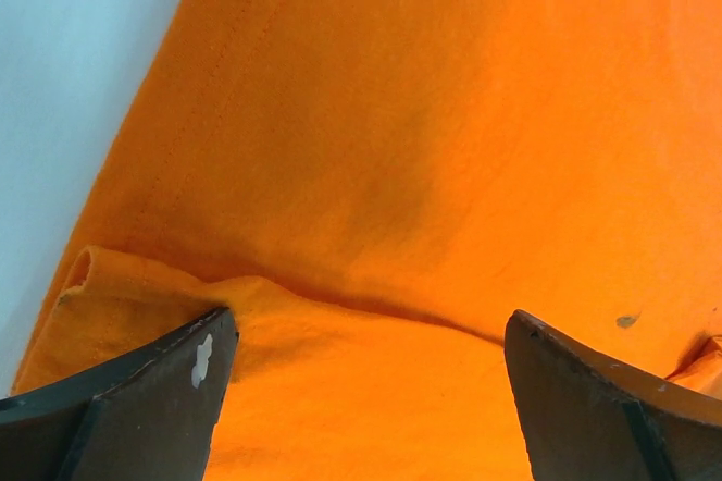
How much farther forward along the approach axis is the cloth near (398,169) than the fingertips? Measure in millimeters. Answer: 43 mm
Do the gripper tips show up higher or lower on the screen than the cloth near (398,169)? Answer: lower
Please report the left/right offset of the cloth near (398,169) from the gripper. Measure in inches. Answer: 0.5 in right
